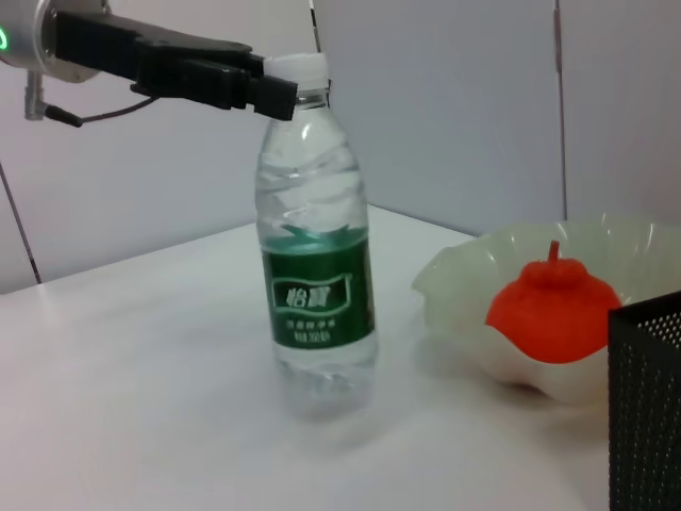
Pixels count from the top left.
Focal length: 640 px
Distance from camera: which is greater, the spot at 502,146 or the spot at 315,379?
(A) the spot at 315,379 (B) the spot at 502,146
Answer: B
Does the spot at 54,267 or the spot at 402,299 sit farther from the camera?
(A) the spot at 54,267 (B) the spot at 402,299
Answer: A
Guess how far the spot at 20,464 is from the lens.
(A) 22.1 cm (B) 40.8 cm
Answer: B
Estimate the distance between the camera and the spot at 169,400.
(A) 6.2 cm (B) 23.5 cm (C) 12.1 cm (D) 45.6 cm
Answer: D
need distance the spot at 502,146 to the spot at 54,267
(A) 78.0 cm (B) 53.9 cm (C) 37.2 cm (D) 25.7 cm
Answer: B
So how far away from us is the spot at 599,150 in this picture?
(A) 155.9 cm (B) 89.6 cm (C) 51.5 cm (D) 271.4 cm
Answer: C
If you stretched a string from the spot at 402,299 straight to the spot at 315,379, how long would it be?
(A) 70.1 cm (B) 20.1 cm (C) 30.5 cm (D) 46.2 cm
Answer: B
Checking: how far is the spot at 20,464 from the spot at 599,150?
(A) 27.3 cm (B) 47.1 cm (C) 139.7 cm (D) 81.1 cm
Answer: B
